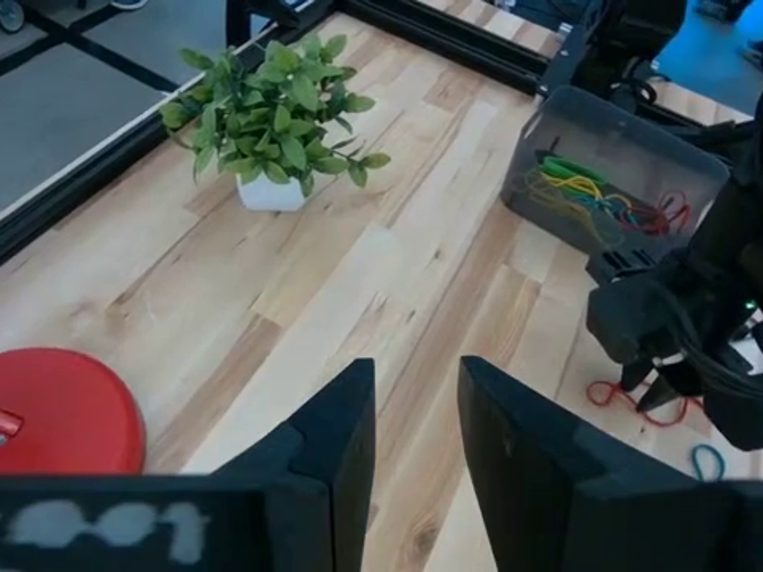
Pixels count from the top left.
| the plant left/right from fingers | Left 3.7 in. |
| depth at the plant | 15.3 in. |
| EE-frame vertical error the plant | Up 2.0 in. |
